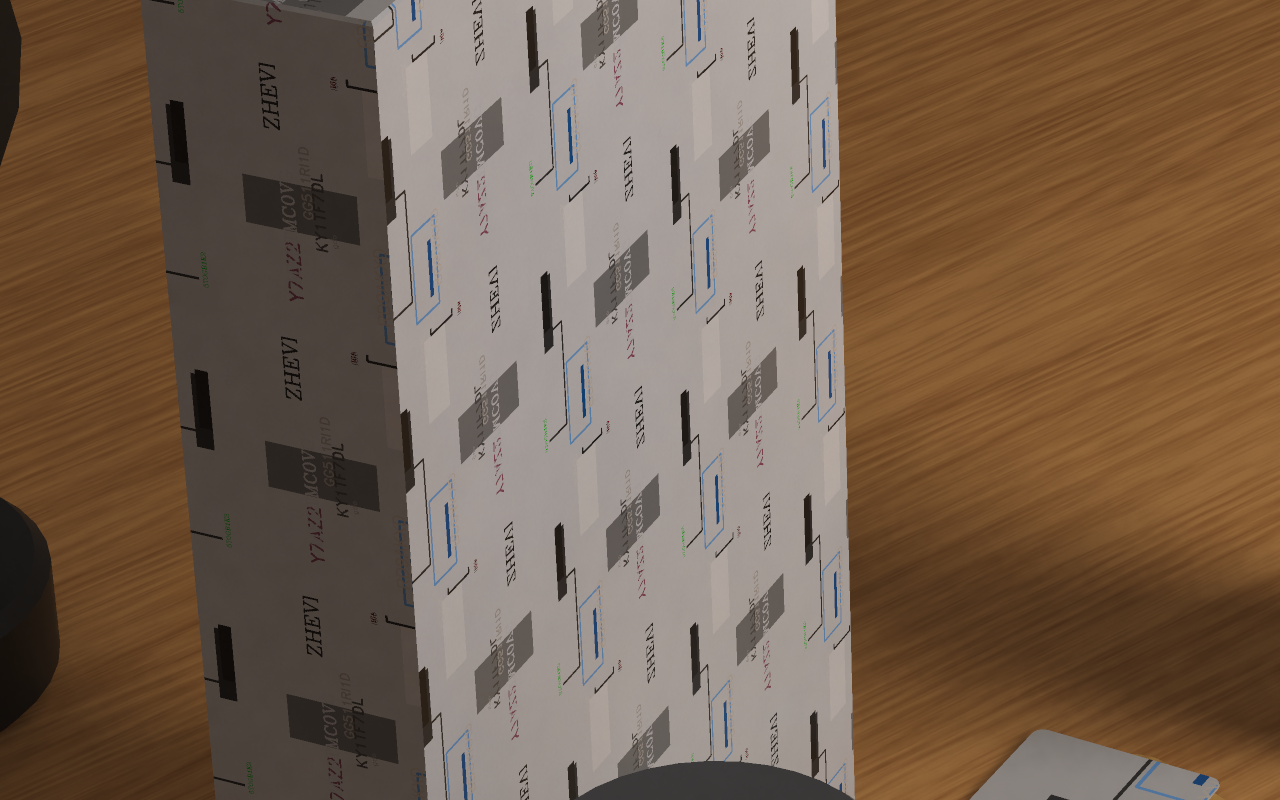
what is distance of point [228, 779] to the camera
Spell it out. One hundred twenty-three centimetres.
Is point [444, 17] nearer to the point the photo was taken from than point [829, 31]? Yes.
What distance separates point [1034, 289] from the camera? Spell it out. One hundred sixty-eight centimetres.
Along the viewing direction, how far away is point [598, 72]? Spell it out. One hundred twenty-one centimetres.
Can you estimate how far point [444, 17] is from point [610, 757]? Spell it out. Twenty-two centimetres.
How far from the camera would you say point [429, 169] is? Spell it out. One hundred fifteen centimetres.
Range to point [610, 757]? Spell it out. One hundred twenty-nine centimetres.
